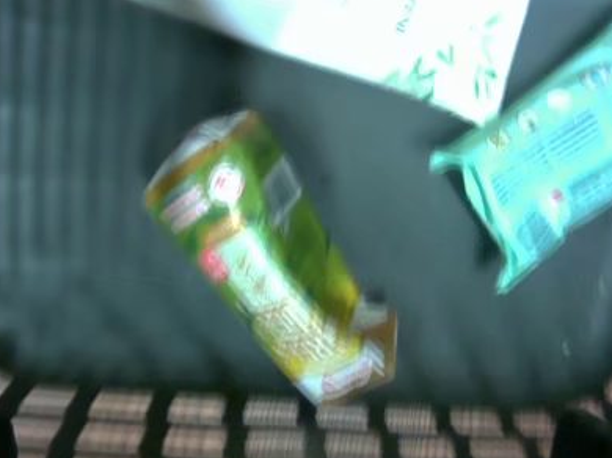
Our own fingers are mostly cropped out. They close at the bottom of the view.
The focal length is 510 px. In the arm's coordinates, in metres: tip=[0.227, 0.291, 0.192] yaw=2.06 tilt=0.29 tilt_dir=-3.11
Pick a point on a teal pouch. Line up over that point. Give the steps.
Teal pouch: pixel (579, 146)
Spot straight below the gripper: (234, 282)
Gap right in the picture ≈ 0.164 m
Gap up in the picture ≈ 0.058 m
Picture right, in the arm's axes = (cos(yaw), sin(yaw)) = (cos(2.06), sin(2.06)) = (-0.470, 0.883)
Picture up, in the arm's axes = (-sin(yaw), cos(yaw)) = (-0.883, -0.470)
Move = gap right × picture right + gap up × picture up = 0.164 × (-0.470, 0.883) + 0.058 × (-0.883, -0.470) = (-0.128, 0.118) m
New position = tip + move = (0.227, 0.291) + (-0.128, 0.118) = (0.099, 0.409) m
Length of the move = √((-0.128)² + 0.118²) = 0.174 m
Lined up already (within 0.02 m)? 0.174 ≥ 0.02, so no
